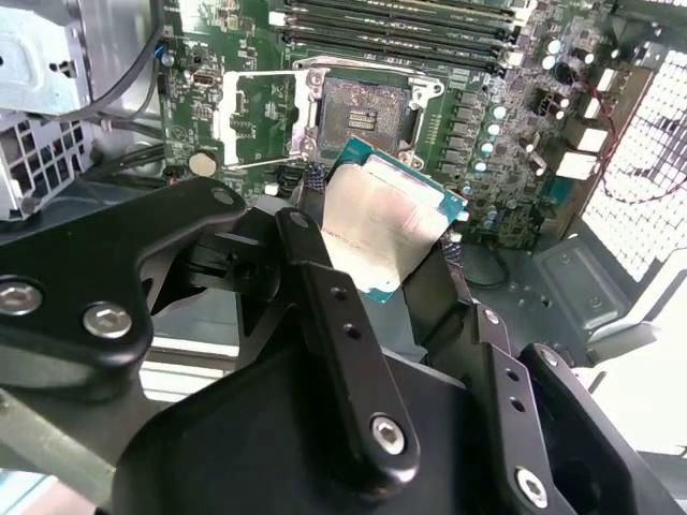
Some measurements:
Question: camera to the cpu cover located at (252, 113) distance pls
(Unit: cm)
Answer: 30.1

Question: Estimate how far from the lens point (545, 426) is. (Unit: cm)
Answer: 10.0

Question: Which of these two is further from the camera: point (623, 339), point (110, 25)?
Answer: point (110, 25)

Question: Where along the depth axis is point (499, 23), counting from the camera? (Unit: cm)
Answer: 26.0

